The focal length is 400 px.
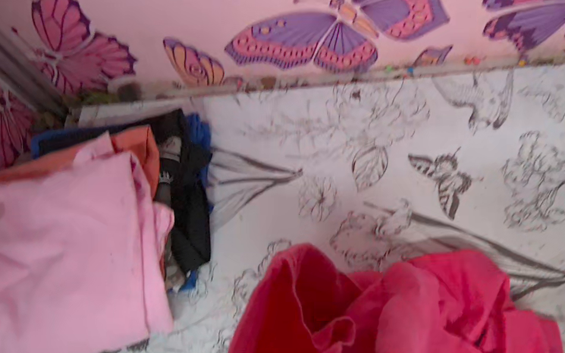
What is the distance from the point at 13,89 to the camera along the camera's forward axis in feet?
2.096

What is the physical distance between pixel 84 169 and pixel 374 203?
32.5cm

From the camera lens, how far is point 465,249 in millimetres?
442

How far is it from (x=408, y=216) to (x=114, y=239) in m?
0.330

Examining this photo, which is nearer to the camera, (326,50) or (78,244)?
(78,244)

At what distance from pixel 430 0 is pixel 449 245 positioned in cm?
28.3

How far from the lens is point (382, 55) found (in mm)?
564

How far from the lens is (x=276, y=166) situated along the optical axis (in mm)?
545

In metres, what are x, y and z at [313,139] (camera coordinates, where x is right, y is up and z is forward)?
(0.046, 0.045, 0.551)

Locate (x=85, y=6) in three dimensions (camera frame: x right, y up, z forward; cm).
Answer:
(-23.3, 19.2, 54.2)

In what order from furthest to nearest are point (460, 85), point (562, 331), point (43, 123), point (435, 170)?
1. point (43, 123)
2. point (460, 85)
3. point (435, 170)
4. point (562, 331)

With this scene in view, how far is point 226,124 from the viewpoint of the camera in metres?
0.592

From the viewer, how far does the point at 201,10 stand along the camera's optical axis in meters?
0.534

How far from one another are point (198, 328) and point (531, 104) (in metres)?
0.504

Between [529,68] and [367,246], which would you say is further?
[529,68]

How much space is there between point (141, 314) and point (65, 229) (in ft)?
0.402

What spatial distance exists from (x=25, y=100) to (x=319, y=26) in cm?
44.8

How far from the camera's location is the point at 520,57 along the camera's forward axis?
54.8cm

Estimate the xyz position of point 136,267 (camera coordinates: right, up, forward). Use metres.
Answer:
(-0.145, -0.089, 0.430)

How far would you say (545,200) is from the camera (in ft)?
1.466

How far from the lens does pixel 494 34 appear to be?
1.702 ft

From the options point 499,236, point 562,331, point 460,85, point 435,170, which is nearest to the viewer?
point 562,331

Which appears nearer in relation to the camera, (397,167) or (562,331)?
(562,331)
